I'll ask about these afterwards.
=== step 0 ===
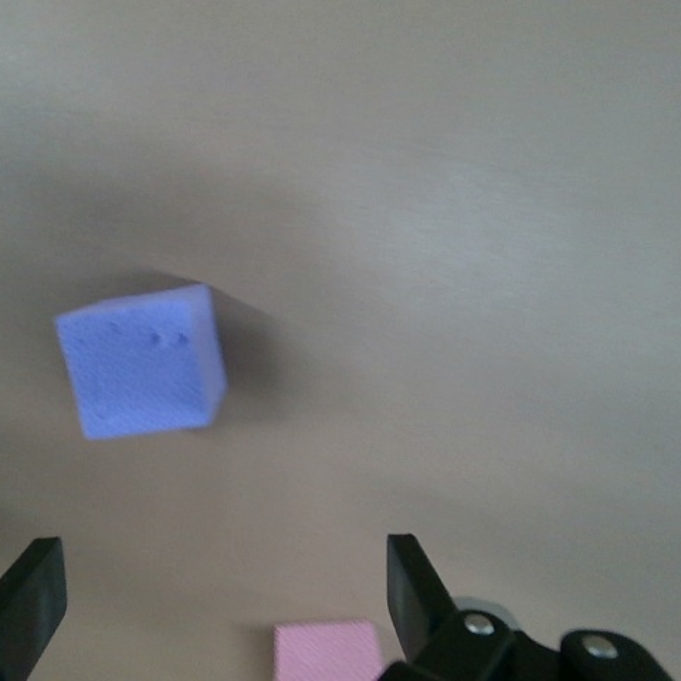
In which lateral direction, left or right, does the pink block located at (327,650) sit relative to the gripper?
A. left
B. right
B
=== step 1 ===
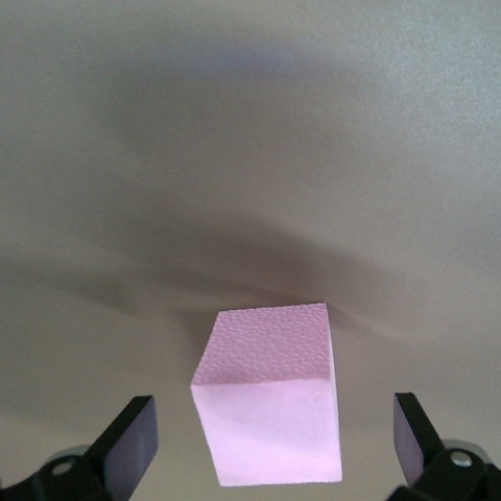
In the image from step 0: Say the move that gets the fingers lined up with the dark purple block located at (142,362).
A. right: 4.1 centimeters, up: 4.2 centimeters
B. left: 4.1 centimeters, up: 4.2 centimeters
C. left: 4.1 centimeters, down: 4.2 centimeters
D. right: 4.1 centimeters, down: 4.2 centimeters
B
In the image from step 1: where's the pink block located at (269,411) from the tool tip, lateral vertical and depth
left: 0.3 centimeters, down: 0.6 centimeters, forward: 0.1 centimeters
